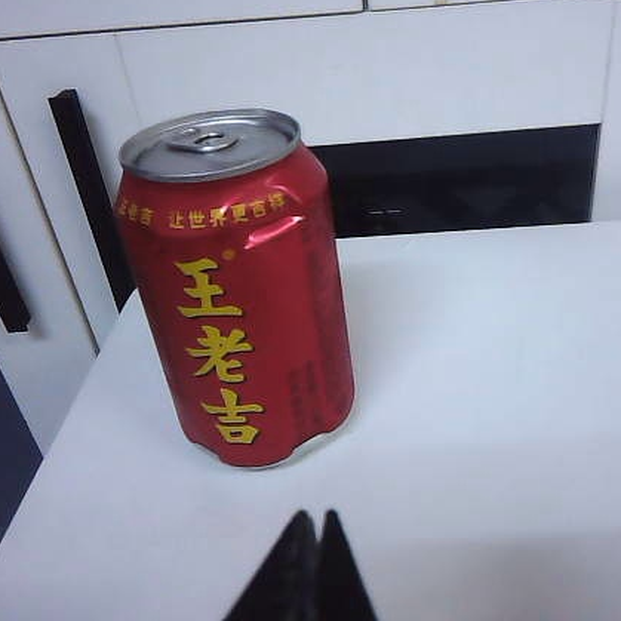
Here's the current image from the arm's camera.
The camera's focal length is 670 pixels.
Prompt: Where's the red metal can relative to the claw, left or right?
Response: left

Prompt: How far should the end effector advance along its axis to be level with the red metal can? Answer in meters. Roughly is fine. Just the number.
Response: 0.10

